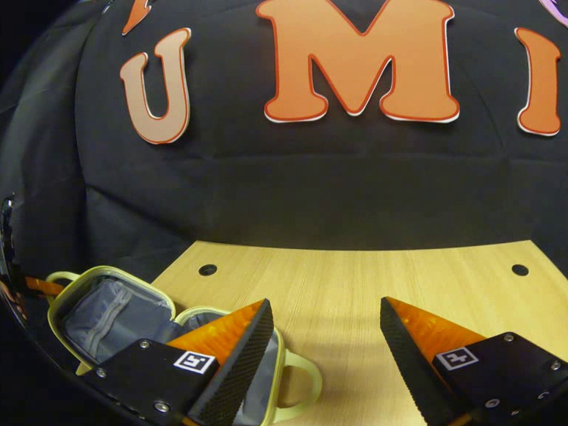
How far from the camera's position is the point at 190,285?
21.64 inches

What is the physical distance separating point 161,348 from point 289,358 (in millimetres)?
301

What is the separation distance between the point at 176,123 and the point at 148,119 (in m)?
0.100

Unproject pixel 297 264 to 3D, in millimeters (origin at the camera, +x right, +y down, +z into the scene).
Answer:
(32, 147, 580)

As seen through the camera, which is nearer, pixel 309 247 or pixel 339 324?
pixel 339 324

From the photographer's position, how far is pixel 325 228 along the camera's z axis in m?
0.551

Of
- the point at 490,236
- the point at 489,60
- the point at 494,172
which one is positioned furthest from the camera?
the point at 490,236

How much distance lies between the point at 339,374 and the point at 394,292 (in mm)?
233

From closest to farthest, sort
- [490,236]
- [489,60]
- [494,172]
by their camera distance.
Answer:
[489,60] → [494,172] → [490,236]

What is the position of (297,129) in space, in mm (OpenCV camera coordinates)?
(21, -174, 413)

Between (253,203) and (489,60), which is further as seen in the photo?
(253,203)

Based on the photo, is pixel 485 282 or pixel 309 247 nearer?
pixel 485 282

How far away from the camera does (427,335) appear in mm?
86

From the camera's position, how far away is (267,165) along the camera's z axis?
47.8cm

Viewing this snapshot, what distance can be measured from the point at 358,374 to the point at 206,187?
0.546 meters

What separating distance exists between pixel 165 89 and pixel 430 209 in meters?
0.677

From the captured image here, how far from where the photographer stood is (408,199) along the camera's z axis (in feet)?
1.450

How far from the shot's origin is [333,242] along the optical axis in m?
0.578

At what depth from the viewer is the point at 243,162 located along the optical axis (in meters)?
0.489

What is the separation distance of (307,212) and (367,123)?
0.259m

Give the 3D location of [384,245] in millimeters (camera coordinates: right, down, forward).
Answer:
(247, 95, 544)

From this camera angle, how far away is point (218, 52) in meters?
0.355

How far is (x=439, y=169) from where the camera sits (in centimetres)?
38.0
